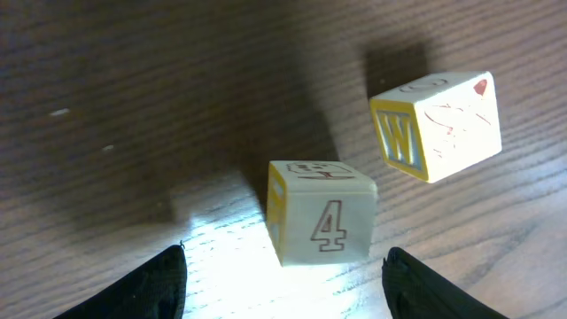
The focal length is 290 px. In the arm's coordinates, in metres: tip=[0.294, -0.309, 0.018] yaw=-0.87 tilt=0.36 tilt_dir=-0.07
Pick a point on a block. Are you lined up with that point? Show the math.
Block: pixel (434, 114)
Spot straight below the gripper: (282, 261)
Error right in the image: about 0.048 m
Error up in the image: about 0.049 m
Image right, in the arm's axes = (cos(yaw), sin(yaw)) = (cos(-0.87), sin(-0.87)) = (0.645, -0.764)
Image up, in the arm's axes = (-sin(yaw), cos(yaw)) = (0.764, 0.645)
Move = error right * image right + error up * image up = 0.048 * (0.645, -0.764) + 0.049 * (0.764, 0.645) = (0.068, -0.005) m
New position = tip + move = (0.294, -0.309) + (0.068, -0.005) = (0.362, -0.314) m
Distance to move = sqrt(0.068^2 + (-0.005)^2) = 0.068 m
Lined up (within 0.02 m)? 0.068 >= 0.02, so no
